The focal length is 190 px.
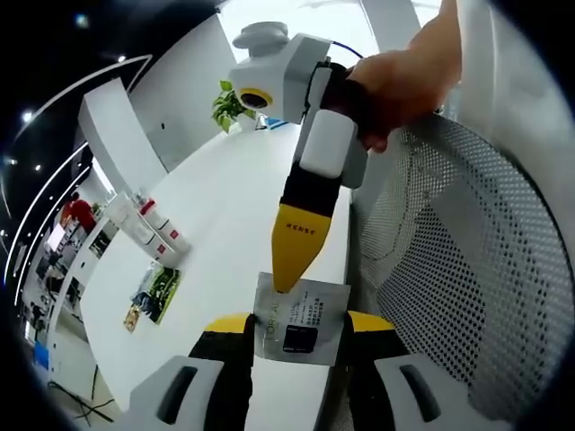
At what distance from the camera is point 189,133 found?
7.789ft

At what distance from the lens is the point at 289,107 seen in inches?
4.90

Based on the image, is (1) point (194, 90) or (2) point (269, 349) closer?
(2) point (269, 349)

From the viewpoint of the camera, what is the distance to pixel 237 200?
40.7 cm

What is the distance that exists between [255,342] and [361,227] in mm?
202

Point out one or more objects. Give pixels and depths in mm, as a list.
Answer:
- flat silver sachet (300, 321): 105 mm
- green packet (157, 292): 276 mm
- white table (234, 206): 391 mm

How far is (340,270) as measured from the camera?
0.21m

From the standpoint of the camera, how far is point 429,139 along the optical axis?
0.428ft

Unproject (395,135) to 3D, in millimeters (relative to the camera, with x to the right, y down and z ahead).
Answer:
(118, -110, 184)

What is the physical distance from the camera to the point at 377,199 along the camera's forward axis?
230mm

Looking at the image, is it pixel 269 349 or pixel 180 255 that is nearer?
pixel 269 349

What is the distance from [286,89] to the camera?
104 millimetres

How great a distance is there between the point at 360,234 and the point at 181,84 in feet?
10.32

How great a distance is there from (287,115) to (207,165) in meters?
0.73

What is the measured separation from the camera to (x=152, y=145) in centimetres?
251.2

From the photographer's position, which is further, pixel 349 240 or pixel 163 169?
pixel 163 169

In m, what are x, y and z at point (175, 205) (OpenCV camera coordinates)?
(-0.404, -0.076, 0.543)

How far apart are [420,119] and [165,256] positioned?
1.421ft
